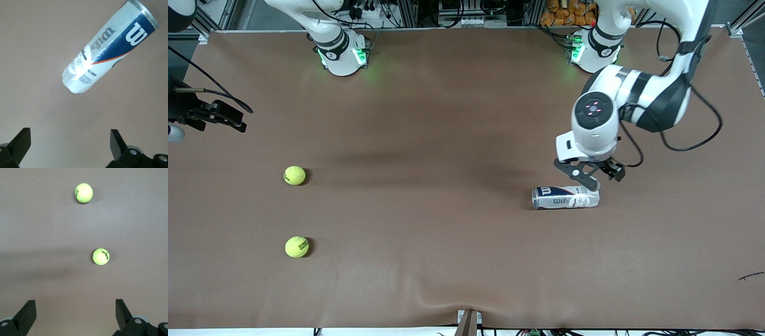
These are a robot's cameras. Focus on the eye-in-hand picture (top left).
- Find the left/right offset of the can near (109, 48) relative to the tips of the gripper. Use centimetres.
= right by 6.6
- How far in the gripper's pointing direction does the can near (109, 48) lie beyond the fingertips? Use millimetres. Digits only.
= 93
